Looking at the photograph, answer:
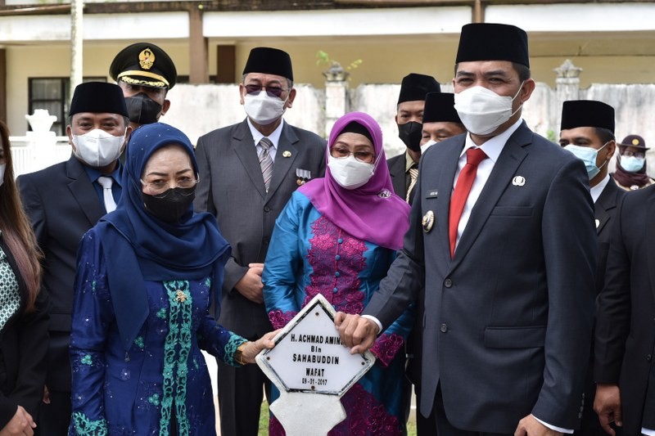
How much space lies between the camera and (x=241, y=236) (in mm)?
4676

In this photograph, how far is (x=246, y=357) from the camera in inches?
140

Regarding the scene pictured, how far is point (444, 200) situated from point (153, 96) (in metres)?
2.41

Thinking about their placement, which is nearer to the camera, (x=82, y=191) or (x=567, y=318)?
(x=567, y=318)

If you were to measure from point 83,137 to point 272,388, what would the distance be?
1.54m

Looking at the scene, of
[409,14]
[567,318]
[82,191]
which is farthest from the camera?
[409,14]

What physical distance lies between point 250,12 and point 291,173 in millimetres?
13278

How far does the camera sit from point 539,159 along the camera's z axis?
3.21m

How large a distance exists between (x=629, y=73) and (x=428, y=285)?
16.5m

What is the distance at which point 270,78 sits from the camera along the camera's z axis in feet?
16.2

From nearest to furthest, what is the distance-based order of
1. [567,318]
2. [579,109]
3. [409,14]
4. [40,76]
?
[567,318] < [579,109] < [409,14] < [40,76]

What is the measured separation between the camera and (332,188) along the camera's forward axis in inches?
166

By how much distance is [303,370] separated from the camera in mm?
3598

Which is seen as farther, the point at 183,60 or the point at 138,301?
the point at 183,60

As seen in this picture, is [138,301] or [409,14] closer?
[138,301]

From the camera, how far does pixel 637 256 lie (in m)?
3.63

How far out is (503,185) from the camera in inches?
127

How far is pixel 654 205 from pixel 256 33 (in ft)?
47.9

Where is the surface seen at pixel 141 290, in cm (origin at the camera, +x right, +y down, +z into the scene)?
(-70, 27, 321)

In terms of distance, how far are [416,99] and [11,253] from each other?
9.48 feet

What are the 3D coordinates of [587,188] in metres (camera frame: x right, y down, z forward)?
(0.97, -0.11, 3.18)

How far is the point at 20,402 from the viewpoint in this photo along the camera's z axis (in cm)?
338

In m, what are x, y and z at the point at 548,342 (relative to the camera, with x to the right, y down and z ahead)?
(0.81, 0.45, 3.12)
